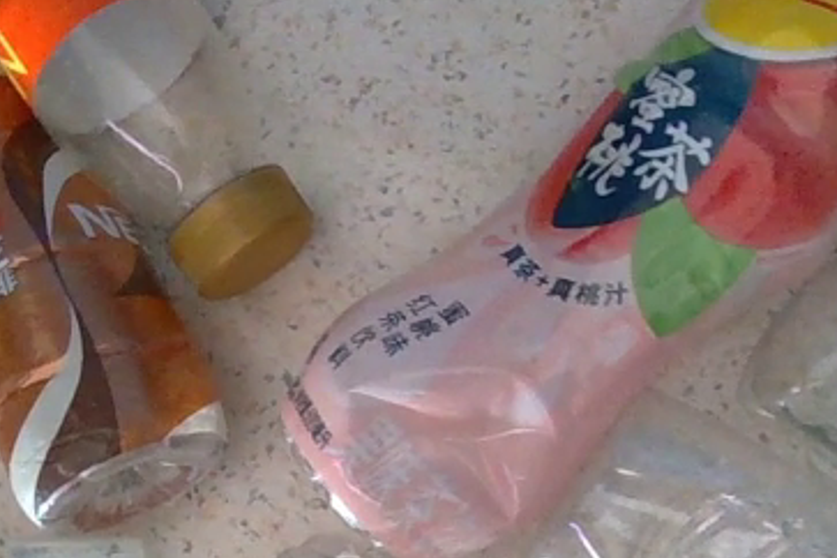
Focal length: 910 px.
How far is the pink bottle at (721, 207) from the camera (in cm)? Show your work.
Actual span ≈ 6.0 cm
Endpoints: (617, 81), (787, 287)
Apparent span = √((787 − 617)² + (287 − 81)²) = 267 px
Distance = focal length × actual span / apparent span = 910 × 6.0 / 267 = 20.4 cm
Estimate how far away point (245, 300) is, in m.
0.280
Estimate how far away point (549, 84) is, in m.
0.260
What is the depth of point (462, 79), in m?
0.267
